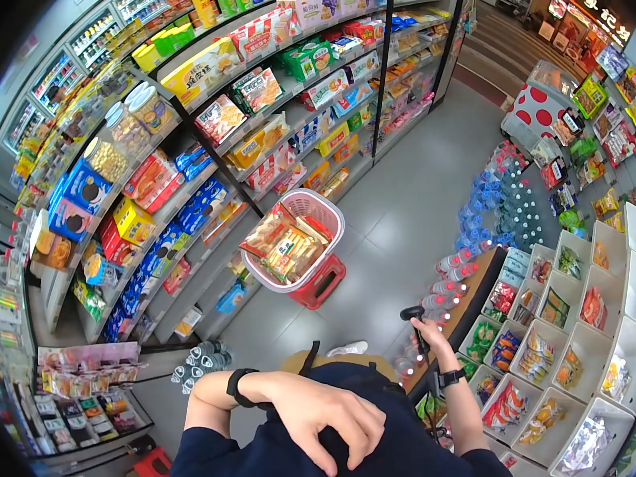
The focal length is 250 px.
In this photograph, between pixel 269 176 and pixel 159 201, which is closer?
pixel 159 201

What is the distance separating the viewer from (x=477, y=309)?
998 millimetres

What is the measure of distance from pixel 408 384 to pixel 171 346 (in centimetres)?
136.6

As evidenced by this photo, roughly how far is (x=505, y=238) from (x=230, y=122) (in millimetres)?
1750

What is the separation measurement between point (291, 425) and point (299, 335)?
1.402 metres

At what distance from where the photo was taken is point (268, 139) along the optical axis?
2.703 ft

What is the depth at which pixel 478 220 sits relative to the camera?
136.4 cm

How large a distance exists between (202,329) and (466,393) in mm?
1435

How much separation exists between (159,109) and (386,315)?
5.541 feet

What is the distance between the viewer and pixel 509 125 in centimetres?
160.8

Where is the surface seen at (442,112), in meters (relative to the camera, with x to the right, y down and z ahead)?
(1.183, -1.252, 1.923)

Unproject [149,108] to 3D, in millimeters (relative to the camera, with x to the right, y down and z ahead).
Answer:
(-421, -324, 435)

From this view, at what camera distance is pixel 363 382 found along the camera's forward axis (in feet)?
1.606

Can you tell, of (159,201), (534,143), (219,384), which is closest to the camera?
(219,384)

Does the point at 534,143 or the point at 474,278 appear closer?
the point at 474,278

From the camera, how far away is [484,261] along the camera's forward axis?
1214mm

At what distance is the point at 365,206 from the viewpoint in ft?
5.960

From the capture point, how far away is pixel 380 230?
1.783 metres

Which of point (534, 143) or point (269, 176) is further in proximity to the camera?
point (534, 143)

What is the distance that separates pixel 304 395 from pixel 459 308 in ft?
4.115

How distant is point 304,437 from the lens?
0.203 m

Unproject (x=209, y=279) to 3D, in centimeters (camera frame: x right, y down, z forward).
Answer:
(-52.8, 19.0, 108.6)

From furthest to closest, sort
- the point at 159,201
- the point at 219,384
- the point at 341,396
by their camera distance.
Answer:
the point at 159,201
the point at 219,384
the point at 341,396
